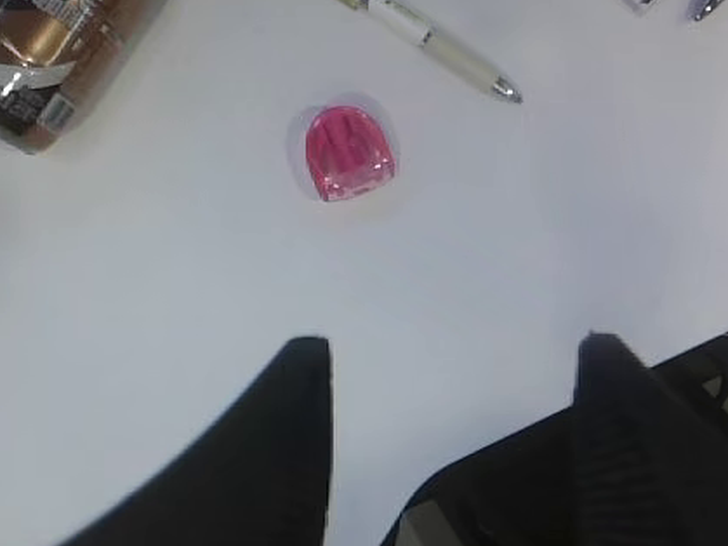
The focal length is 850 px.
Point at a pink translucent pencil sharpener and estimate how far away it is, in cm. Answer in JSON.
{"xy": [351, 160], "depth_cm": 38.4}
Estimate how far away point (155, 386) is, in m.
0.377
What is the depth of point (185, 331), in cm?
38.1
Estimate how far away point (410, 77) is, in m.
0.408
